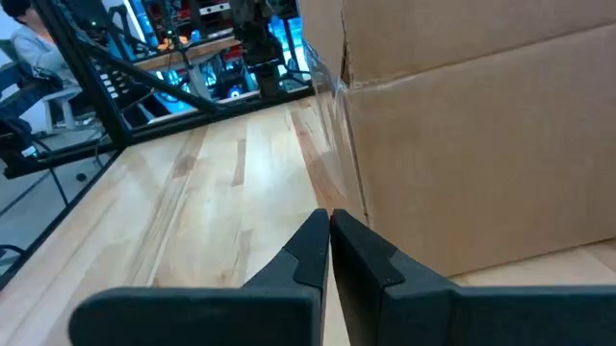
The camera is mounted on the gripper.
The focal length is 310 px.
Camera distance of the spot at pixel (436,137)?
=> 17.1 cm.
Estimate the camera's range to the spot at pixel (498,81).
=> 15.8 cm.
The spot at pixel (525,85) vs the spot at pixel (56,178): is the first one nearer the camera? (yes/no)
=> Yes.
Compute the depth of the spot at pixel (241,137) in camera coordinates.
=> 54.6 cm.
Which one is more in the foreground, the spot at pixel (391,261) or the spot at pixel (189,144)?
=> The spot at pixel (391,261).
